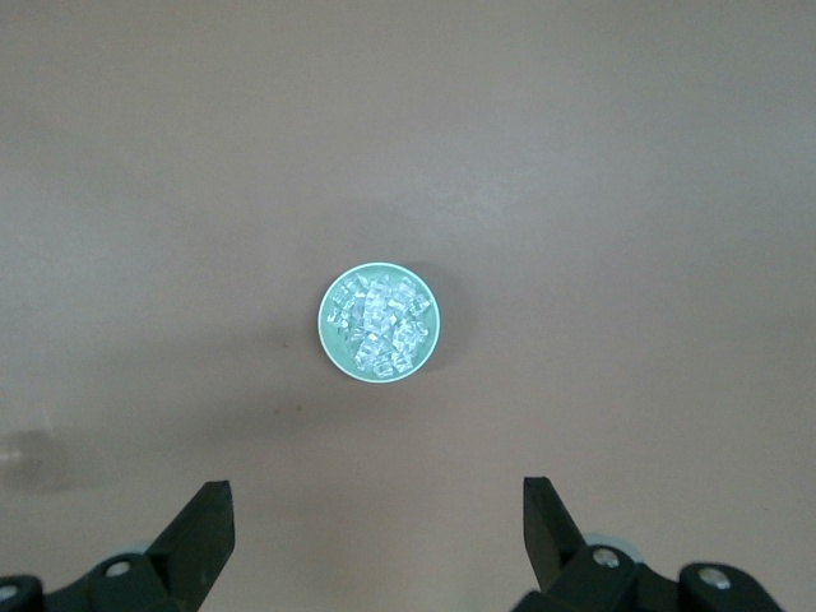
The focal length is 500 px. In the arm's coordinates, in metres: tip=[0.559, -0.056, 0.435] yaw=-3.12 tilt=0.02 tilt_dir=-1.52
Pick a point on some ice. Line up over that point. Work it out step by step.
Ice: pixel (380, 319)
Going straight down, the gripper lands at: (398, 327)
Offset right in the picture ~ -0.020 m
Offset up in the picture ~ 0.009 m
Picture right, in the arm's axes = (cos(yaw), sin(yaw)) = (cos(-3.12), sin(-3.12)) = (-1.000, -0.022)
Picture up, in the arm's axes = (-sin(yaw), cos(yaw)) = (0.022, -1.000)
Move = offset right * picture right + offset up * picture up = -0.020 * (-1.000, -0.022) + 0.009 * (0.022, -1.000) = (0.020, -0.009) m
Target = tip + move = (0.559, -0.056) + (0.020, -0.009) = (0.579, -0.065) m
Length of the move = sqrt(0.020**2 + (-0.009)**2) = 0.022 m
Lined up before moving (within 0.02 m)? 0.022 >= 0.02, so no
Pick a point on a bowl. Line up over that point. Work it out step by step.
Bowl: pixel (327, 341)
Going straight down, the gripper lands at: (398, 327)
Offset right in the picture ~ -0.080 m
Offset up in the picture ~ -0.013 m
Picture right, in the arm's axes = (cos(yaw), sin(yaw)) = (cos(-3.12), sin(-3.12)) = (-1.000, -0.022)
Picture up, in the arm's axes = (-sin(yaw), cos(yaw)) = (0.022, -1.000)
Move = offset right * picture right + offset up * picture up = -0.080 * (-1.000, -0.022) + (-0.013) * (0.022, -1.000) = (0.080, 0.015) m
Target = tip + move = (0.559, -0.056) + (0.080, 0.015) = (0.639, -0.041) m
Length of the move = sqrt(0.080**2 + 0.015**2) = 0.081 m
Lined up before moving (within 0.02 m)? 0.081 >= 0.02, so no
